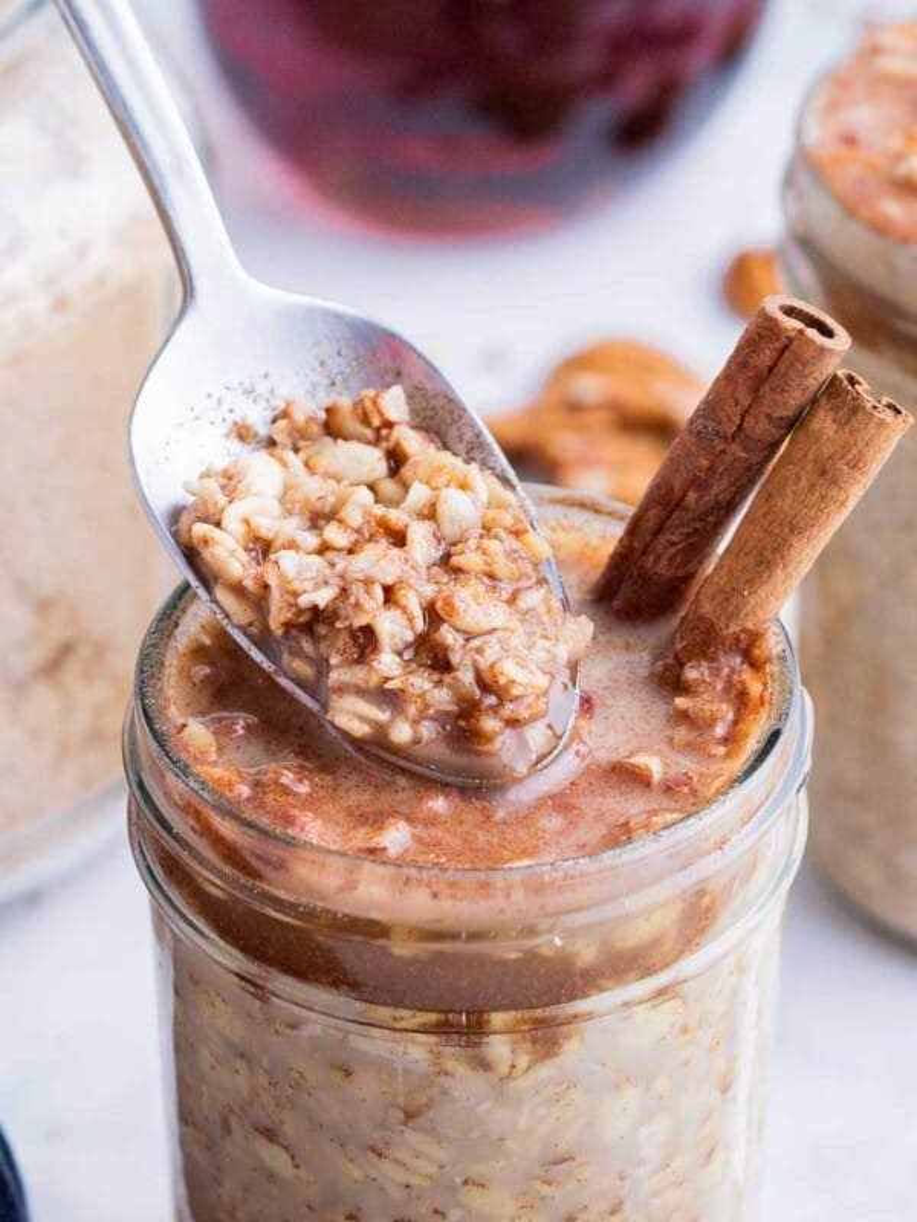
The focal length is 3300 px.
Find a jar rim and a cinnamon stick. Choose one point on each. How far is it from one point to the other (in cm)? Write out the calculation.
Jar rim: pixel (460, 874), depth: about 32.1 cm
Cinnamon stick: pixel (720, 455), depth: about 35.1 cm
Offset in the image plane: about 5.0 cm
Depth offset = 35.1 - 32.1 = 3.0 cm
Distance = sqrt(offset in the image plane^2 + depth offset^2) = sqrt(5.0^2 + 3.0^2) = 5.8 cm
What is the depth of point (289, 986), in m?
0.33
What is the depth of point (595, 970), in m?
0.33
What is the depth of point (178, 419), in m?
0.37
